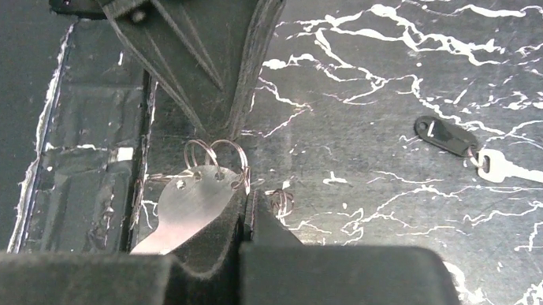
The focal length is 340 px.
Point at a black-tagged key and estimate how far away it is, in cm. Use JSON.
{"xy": [448, 136], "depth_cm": 25.6}
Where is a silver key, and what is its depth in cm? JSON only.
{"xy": [503, 169], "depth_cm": 25.0}
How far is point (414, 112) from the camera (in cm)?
26.3
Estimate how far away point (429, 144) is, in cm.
25.5
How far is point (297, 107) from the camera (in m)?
0.26
